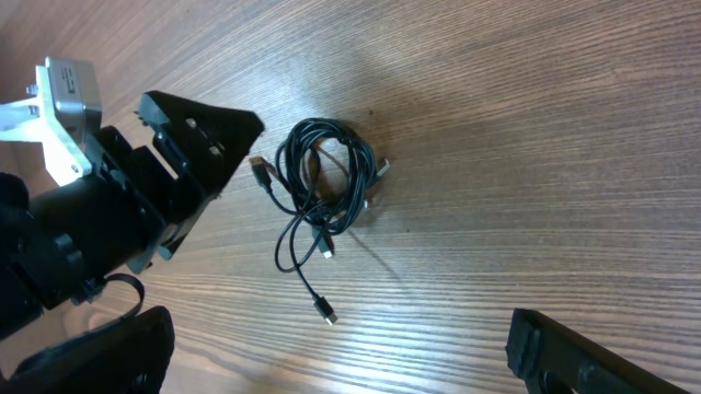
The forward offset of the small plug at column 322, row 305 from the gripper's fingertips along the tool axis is 21 cm.
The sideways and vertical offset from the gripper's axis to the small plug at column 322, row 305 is 3 cm left and 18 cm down.
